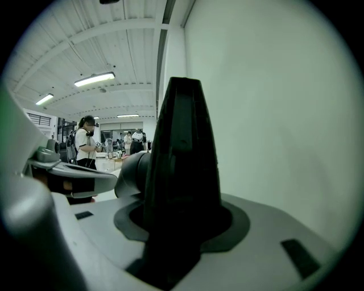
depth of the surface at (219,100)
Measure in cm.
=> 32.9 cm
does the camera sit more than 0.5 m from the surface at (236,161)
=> no
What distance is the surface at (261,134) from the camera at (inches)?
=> 7.2 in
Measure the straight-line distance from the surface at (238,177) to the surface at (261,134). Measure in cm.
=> 16.0 cm
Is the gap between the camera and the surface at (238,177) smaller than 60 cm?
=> yes
